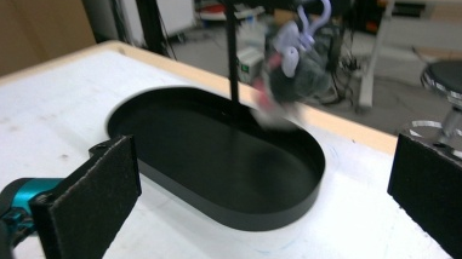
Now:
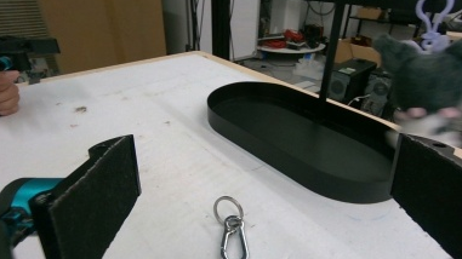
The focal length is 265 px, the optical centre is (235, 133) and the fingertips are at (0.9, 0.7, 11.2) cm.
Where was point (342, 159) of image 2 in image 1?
[258, 173]
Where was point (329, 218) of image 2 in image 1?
[236, 257]
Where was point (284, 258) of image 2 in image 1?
out of view
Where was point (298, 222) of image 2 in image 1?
out of view
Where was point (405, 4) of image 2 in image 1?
[288, 6]
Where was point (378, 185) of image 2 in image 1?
[291, 210]
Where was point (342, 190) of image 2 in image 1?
[251, 222]
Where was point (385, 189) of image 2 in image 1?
[299, 210]
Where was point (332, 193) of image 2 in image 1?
[241, 224]
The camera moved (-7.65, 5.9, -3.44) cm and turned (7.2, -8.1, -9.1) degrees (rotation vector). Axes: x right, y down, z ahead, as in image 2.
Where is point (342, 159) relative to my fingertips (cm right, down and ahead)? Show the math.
Match in image 1: (258, 173)
Lens distortion: small
Without the rotation = (258, 173) rotated by (-7.2, 8.1, 9.1) degrees = (288, 215)
Shift in y = 215 - 159 = 56 px
Pixels from centre = 215 - 133 = 82 px
Depth = (focal length · move down - pixels from centre · move ahead) / shift = (265 · 5.9 - 82 · (-3.44)) / 56 = (1563.5 - (-282.08)) / 56 = 1845.58 / 56 = 33.0 cm
Right of the camera = (x - centre x) · depth / focal length = (342 - 235) · 33.0 / 265 = 13.3 cm
Down from the camera = (y - centre y) · depth / focal length = (159 - 133) · 33.0 / 265 = 3.2 cm
Offset = (right, down, depth) - fingertips = (13.3, 3.2, 33.0) - (0.9, 0.7, 11.2) = (12.4, 2.5, 21.8) cm
Between the fingers? no
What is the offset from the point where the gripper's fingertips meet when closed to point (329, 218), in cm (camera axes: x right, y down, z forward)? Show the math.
Match in image 1: (236, 257)
Lens distortion: small
Without the rotation = (236, 257) rotated by (-7.2, 8.1, 9.1) degrees = (251, 303)
Shift in y = 303 - 218 = 85 px
Pixels from centre = 303 - 133 = 170 px
Depth = (focal length · move down - pixels from centre · move ahead) / shift = (265 · 5.9 - 170 · (-3.44)) / 85 = (1563.5 - (-584.8)) / 85 = 2148.3 / 85 = 25.3 cm
Right of the camera = (x - centre x) · depth / focal length = (329 - 235) · 25.3 / 265 = 9.0 cm
Down from the camera = (y - centre y) · depth / focal length = (218 - 133) · 25.3 / 265 = 8.1 cm
Offset = (right, down, depth) - fingertips = (9.0, 8.1, 25.3) - (0.9, 0.7, 11.2) = (8.1, 7.4, 14.1) cm
Between the fingers? no
